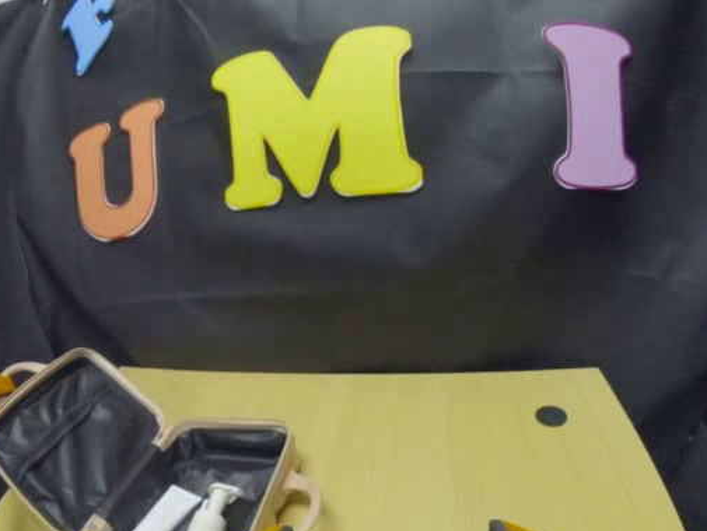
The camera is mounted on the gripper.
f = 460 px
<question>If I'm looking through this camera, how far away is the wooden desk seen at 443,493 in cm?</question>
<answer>The camera is 51.2 centimetres from the wooden desk seen at 443,493.</answer>
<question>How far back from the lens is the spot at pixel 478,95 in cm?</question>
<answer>Looks like 67.4 centimetres.</answer>
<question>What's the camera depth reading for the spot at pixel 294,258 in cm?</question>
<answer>The spot at pixel 294,258 sits about 81.6 centimetres away.</answer>
